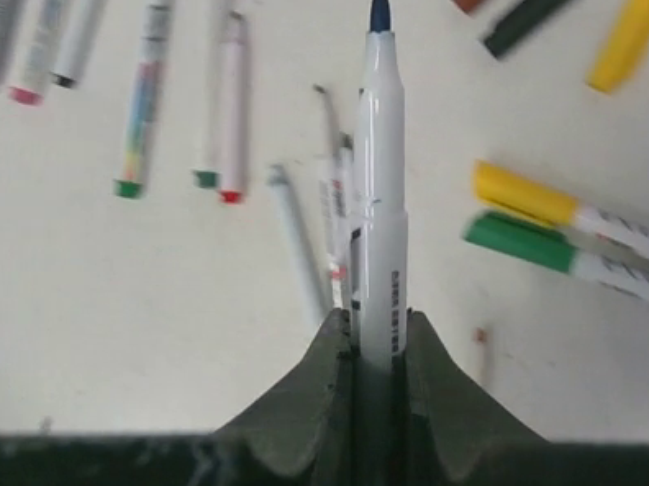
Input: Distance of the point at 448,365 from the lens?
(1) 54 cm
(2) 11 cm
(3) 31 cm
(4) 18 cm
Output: 2
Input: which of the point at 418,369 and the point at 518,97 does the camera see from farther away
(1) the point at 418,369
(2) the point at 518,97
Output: 2
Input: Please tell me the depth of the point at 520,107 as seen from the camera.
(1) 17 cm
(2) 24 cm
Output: 2
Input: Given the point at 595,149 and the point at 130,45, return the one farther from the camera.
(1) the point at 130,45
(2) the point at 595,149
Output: 1
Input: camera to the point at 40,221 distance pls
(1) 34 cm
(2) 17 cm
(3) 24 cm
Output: 1
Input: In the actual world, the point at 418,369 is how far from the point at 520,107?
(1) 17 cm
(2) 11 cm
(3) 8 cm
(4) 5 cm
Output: 1
